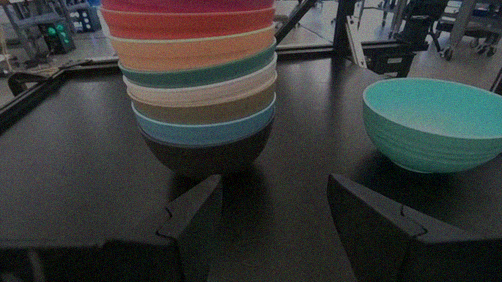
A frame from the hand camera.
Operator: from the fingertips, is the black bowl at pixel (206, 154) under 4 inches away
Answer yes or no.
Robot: no
